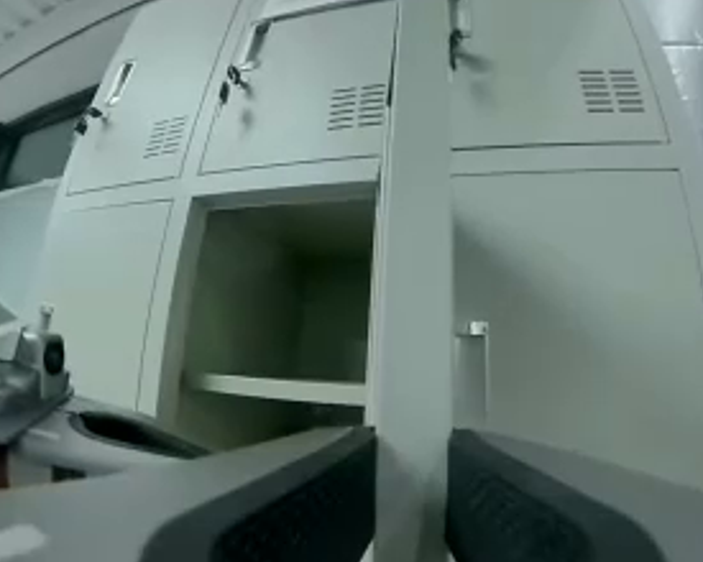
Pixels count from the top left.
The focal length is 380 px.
depth at the point at <121, 14>	155.0 cm
the point at <244, 83> distance from viewpoint	48.7 cm
the point at <126, 118> distance to camera	56.4 cm
viewer distance to the point at <159, 410>	41.6 cm
further back: the point at <545, 312> or the point at <568, 512>	the point at <545, 312>
the point at <701, 453> depth from viewpoint	23.5 cm
